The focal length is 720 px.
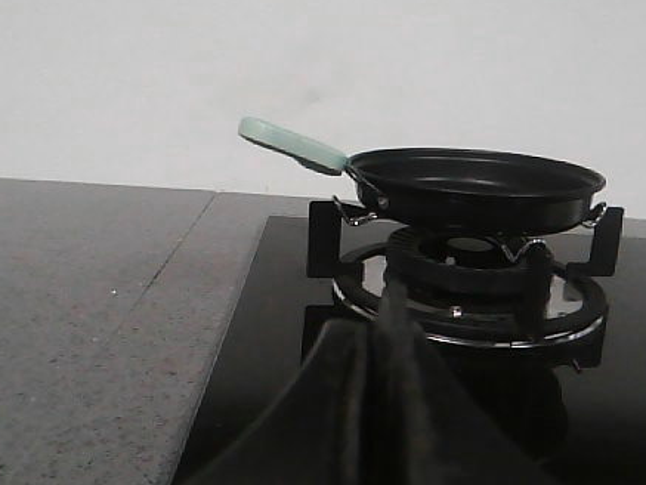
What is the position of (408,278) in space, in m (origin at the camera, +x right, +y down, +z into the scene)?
(0.053, 0.022, 0.446)

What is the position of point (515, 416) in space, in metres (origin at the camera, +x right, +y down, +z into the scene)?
(0.090, 0.081, 0.338)

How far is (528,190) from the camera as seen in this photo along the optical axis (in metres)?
0.513

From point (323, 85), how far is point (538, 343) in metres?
0.402

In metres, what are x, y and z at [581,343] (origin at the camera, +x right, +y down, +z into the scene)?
(0.151, 0.059, 0.417)

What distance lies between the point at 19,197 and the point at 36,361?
1.155 ft

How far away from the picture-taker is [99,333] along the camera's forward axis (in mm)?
414

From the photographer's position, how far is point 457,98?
719 millimetres

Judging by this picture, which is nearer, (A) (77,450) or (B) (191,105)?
(A) (77,450)

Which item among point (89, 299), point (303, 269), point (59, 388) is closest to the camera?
point (59, 388)

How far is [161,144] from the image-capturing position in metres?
0.742

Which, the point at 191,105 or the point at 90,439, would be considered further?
the point at 191,105

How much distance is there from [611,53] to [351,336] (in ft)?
2.215

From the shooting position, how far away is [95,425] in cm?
32.5

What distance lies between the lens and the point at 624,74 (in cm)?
70.4

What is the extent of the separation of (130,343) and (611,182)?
54.1 cm

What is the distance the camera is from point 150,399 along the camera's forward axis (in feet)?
1.139

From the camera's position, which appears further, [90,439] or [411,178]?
[411,178]

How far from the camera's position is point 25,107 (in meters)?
0.733

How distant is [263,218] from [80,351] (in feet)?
0.968

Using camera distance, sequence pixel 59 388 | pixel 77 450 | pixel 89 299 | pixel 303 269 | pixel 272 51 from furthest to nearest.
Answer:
pixel 272 51, pixel 303 269, pixel 89 299, pixel 59 388, pixel 77 450

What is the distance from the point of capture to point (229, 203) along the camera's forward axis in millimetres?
709

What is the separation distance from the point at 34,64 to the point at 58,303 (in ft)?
1.173
